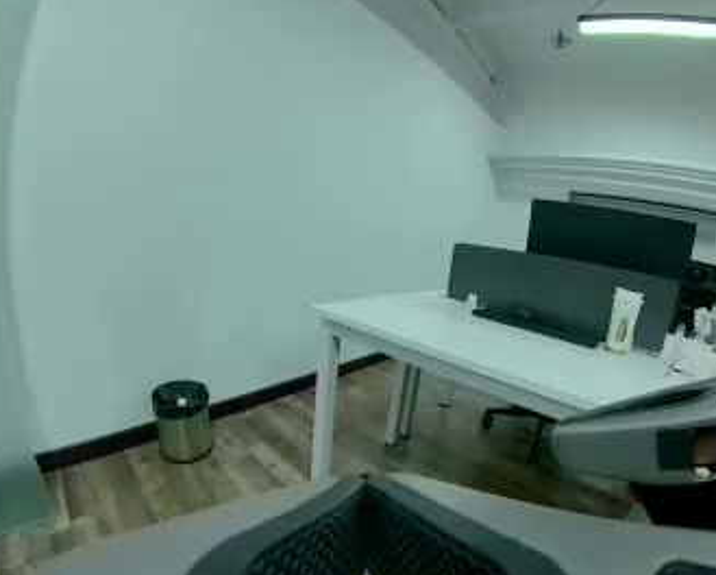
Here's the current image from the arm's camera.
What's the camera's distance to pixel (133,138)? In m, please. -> 1.088 meters
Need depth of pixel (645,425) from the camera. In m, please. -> 0.102 meters
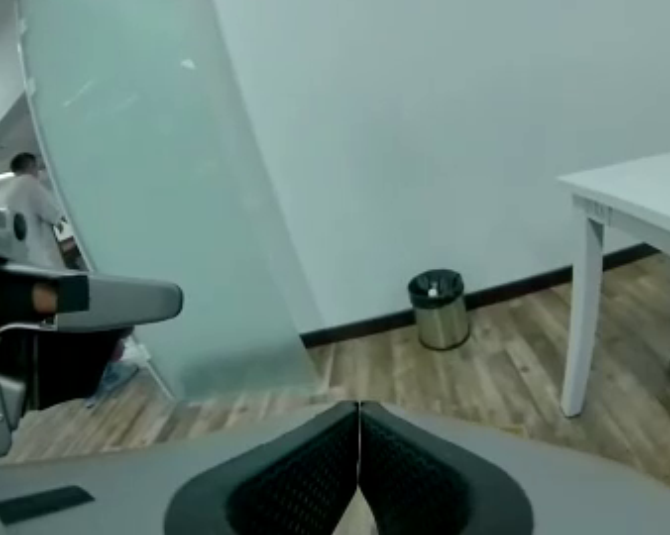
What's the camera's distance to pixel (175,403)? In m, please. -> 1.501 meters
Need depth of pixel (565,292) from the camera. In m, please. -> 1.248 meters
